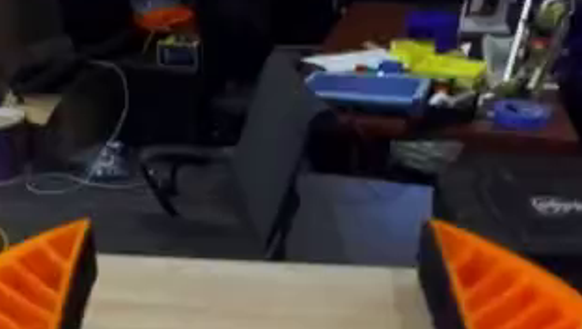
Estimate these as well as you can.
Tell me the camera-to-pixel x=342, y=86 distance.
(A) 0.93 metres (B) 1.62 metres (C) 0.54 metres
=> (B)
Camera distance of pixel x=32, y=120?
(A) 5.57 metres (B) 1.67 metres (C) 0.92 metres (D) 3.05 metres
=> (D)
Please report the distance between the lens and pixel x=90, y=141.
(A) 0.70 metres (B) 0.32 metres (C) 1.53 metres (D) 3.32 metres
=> (D)
